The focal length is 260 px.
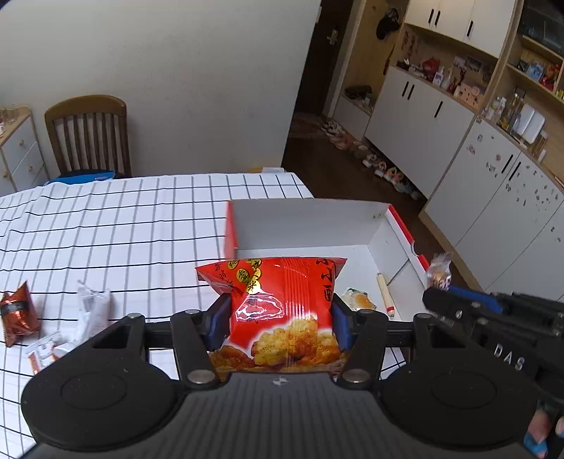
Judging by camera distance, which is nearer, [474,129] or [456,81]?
[474,129]

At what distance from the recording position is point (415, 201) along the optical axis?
1.900 meters

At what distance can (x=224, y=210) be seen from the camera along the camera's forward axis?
451 millimetres

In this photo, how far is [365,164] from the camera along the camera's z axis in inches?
83.07

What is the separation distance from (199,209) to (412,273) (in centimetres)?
35.7

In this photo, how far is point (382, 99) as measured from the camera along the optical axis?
6.139 feet

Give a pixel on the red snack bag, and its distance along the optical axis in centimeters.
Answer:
[282, 311], 11.2 centimeters

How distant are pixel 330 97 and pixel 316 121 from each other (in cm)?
31.9

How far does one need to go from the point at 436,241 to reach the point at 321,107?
1.890 m

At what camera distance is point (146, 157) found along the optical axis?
40.34 inches

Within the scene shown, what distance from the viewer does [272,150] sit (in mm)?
1232

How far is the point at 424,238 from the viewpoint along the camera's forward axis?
1.608 meters

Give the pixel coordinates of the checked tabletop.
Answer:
(123, 226)

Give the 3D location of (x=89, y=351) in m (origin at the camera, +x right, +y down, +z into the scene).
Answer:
(-0.057, 0.035, 0.058)

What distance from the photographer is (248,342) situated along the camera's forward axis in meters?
0.109

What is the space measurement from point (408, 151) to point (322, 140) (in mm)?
853

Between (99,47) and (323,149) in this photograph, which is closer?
(99,47)

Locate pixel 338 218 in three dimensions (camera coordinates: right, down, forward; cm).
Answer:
(9.1, -2.6, 39.3)

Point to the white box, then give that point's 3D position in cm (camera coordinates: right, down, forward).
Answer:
(307, 222), at (4.1, -1.9, 38.5)

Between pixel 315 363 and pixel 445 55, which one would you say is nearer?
pixel 315 363
